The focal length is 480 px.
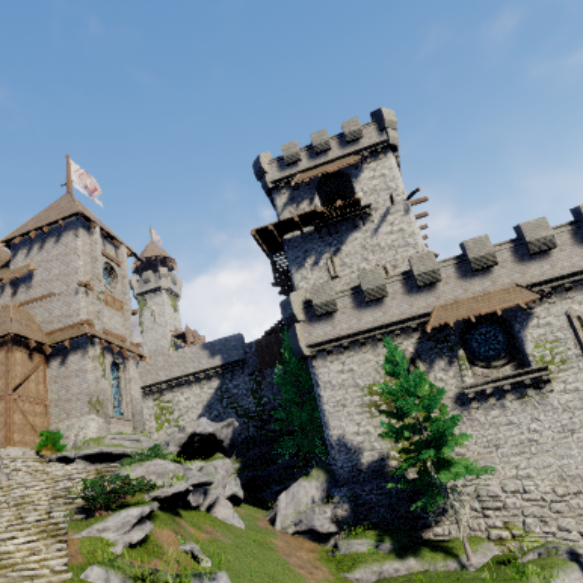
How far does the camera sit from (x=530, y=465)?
24061 mm

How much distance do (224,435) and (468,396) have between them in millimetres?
16197

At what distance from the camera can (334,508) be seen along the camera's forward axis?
2467 cm

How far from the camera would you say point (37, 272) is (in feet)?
107

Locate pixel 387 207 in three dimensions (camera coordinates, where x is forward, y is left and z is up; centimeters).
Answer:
(3722, -703, 613)

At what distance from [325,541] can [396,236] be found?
21.5 metres

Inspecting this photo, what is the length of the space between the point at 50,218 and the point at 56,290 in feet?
19.6

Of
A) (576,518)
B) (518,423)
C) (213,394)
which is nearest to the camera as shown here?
(576,518)

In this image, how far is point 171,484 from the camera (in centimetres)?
1726

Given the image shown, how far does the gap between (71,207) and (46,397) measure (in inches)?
548

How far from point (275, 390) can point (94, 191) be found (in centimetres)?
2372

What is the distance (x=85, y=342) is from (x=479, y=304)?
23346 mm

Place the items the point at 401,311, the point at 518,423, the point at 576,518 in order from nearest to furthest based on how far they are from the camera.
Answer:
the point at 576,518
the point at 518,423
the point at 401,311

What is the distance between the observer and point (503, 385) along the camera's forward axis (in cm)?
2555

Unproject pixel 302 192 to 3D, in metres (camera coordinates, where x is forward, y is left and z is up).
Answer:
(39.61, -0.77, 7.82)

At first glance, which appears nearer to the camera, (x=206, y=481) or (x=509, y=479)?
(x=206, y=481)

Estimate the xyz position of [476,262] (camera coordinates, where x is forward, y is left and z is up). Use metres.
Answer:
(27.61, -10.11, 1.53)

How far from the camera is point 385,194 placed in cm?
3764

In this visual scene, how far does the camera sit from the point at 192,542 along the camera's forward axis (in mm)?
15667

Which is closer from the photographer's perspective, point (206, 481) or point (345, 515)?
point (206, 481)

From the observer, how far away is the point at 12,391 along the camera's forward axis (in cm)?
2601

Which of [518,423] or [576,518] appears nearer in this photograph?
[576,518]

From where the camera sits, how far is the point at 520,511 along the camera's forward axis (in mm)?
22936
